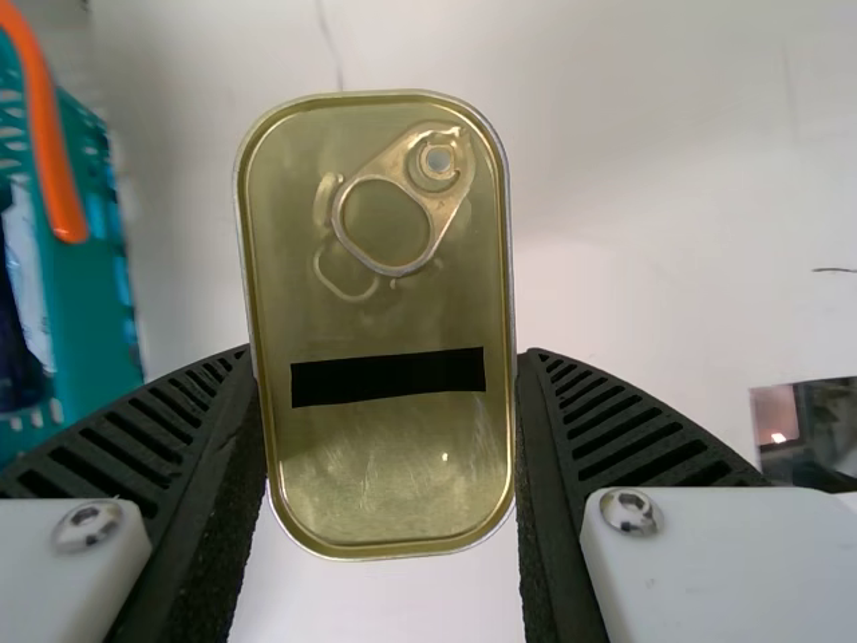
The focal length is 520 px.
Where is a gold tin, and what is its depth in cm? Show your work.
Location: (387, 462)
Edge pixels: (367, 93), (390, 557)
Size in the image = √((390 − 367)² + (557 − 93)²) = 465 px
Real size ≈ 10.0 cm
Distance from the camera = focal length × real size / size in the image = 520 × 10.0 / 465 = 11.2 cm
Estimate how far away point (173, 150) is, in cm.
27.1
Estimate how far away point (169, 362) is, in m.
0.27
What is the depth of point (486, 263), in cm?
11.0
